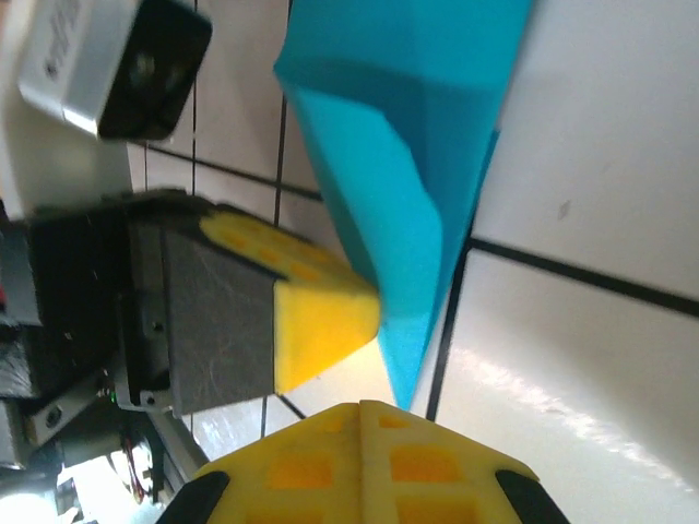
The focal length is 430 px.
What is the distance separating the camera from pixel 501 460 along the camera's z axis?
6.5 centimetres

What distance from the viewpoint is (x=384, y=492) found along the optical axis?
0.06 metres

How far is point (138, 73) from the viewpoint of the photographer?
4.55 inches

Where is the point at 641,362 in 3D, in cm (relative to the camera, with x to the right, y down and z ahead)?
(6.2, 2.0, 9.0)

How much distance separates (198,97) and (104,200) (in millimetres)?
142

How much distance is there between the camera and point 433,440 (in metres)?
0.07

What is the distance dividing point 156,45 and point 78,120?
2.9 cm

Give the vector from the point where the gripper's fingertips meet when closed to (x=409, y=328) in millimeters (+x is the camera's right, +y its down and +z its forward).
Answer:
(17, -15, 42)

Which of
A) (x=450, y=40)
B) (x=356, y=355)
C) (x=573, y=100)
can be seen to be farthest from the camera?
(x=356, y=355)

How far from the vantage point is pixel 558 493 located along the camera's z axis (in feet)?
0.35

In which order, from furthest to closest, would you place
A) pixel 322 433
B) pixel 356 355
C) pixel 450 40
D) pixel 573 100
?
pixel 356 355
pixel 450 40
pixel 573 100
pixel 322 433

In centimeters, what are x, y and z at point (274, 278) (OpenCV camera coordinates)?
(-2.0, 0.3, 11.6)

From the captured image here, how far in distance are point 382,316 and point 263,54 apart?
0.13 meters

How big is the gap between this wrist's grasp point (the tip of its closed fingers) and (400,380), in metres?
0.05

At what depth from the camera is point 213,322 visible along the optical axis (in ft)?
0.40

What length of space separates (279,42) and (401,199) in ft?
0.32

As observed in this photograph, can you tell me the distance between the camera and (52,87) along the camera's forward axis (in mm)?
108

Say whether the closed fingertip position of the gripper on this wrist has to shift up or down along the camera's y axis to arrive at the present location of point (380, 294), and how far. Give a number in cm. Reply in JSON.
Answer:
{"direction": "up", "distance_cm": 2.5}

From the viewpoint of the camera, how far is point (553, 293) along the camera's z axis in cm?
10.3

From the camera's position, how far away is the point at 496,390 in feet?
0.39

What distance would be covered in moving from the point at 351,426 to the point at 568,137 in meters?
0.08

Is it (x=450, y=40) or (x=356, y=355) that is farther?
(x=356, y=355)

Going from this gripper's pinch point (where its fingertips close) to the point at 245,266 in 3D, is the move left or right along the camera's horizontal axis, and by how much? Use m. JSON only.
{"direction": "left", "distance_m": 0.030}

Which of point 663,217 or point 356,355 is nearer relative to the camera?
point 663,217

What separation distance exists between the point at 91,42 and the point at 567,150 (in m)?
0.12

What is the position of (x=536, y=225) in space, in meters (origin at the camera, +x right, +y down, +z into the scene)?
(0.046, -0.010, 0.105)

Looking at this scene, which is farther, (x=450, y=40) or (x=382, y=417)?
(x=450, y=40)
